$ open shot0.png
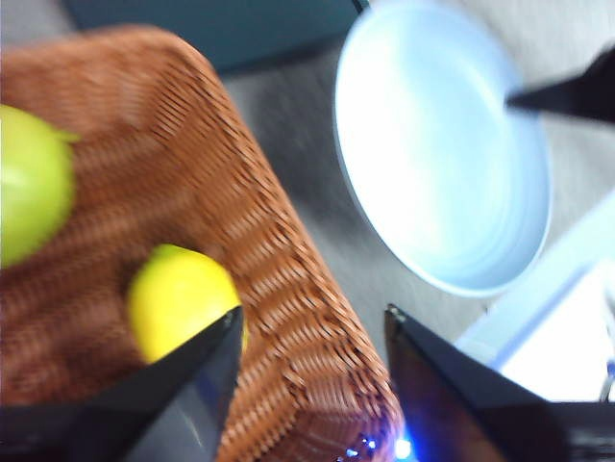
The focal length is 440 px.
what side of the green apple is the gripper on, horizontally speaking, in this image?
right

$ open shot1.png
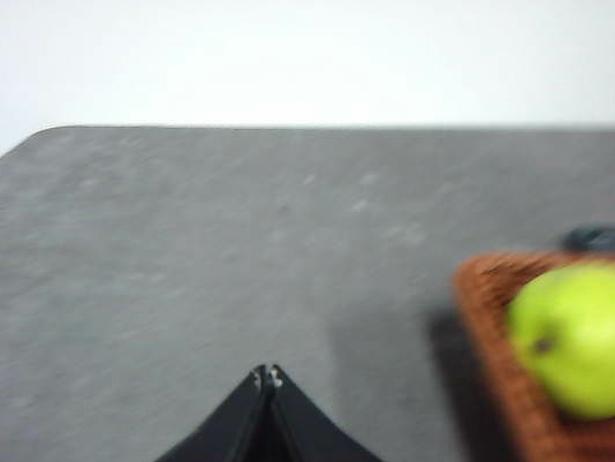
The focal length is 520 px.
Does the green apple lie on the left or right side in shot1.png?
right

